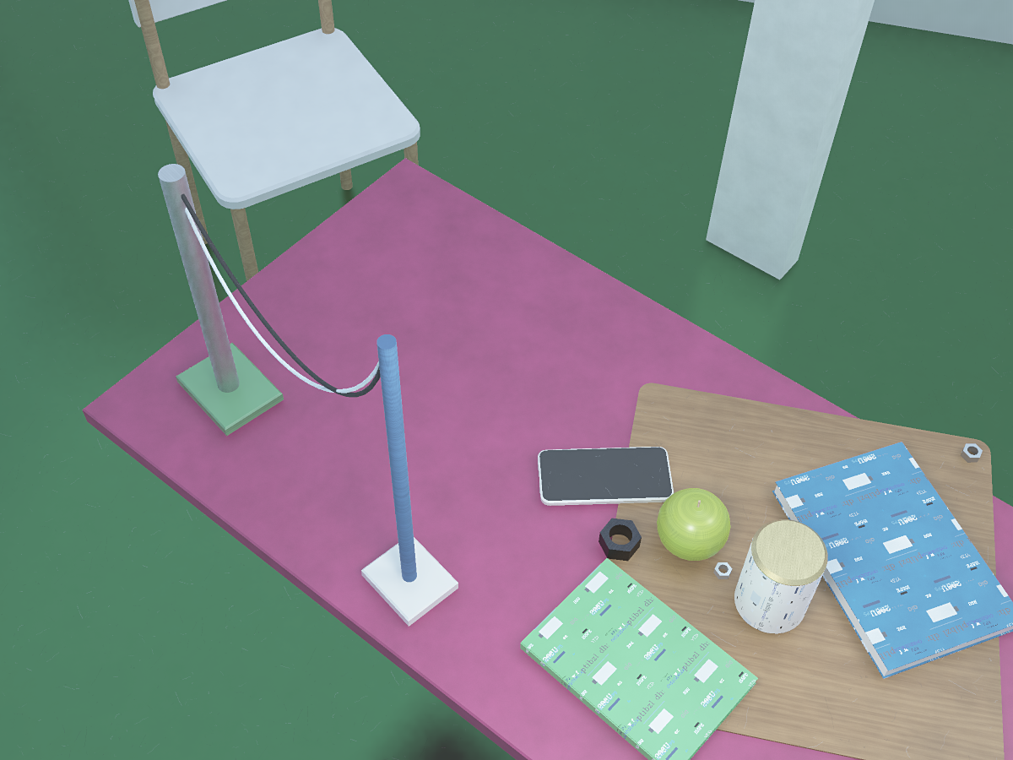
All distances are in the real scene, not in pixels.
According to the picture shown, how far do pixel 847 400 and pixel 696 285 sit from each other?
448 mm

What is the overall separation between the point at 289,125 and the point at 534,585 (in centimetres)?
146.7

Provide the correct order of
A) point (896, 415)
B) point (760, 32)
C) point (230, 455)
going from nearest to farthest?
point (230, 455) < point (760, 32) < point (896, 415)

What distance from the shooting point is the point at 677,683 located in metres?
1.189

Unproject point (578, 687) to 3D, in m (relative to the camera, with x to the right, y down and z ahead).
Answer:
(0.071, 0.302, 1.184)

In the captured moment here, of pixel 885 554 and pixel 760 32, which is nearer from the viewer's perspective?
pixel 885 554

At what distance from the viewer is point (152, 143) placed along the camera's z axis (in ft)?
10.153

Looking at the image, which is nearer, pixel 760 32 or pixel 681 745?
pixel 681 745

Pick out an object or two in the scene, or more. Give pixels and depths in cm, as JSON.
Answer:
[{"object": "can", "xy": [780, 576], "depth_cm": 115.3}]

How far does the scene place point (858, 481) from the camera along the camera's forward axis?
133.0cm

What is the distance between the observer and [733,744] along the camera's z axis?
3.828 feet

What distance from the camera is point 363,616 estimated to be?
1244mm

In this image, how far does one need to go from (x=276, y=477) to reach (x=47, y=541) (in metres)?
1.228

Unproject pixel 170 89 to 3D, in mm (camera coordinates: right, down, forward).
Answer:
(-699, -606, 2515)

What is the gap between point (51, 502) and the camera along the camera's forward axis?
242.8 cm

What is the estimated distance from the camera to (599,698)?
1.178 m

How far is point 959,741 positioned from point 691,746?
0.263 meters

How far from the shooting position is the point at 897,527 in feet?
4.248
